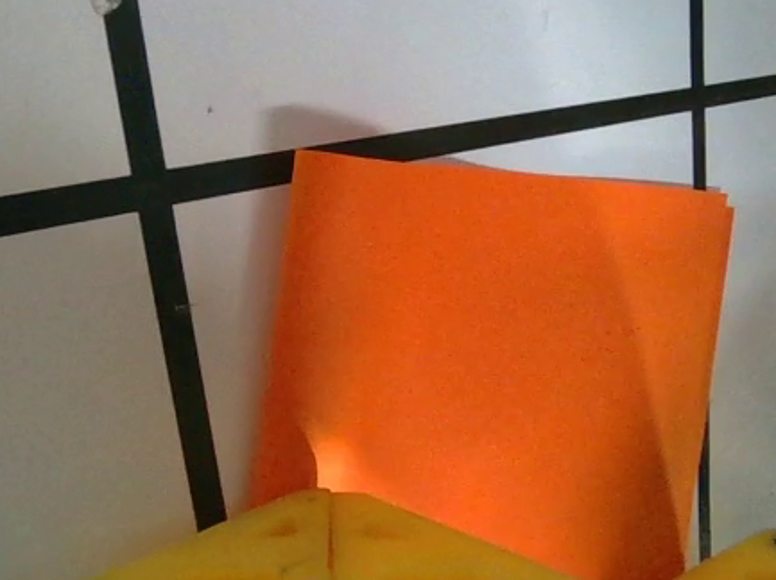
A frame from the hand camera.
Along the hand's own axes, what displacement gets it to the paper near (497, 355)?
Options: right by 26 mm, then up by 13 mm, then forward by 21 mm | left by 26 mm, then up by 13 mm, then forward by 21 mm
right by 26 mm, then up by 13 mm, then forward by 21 mm
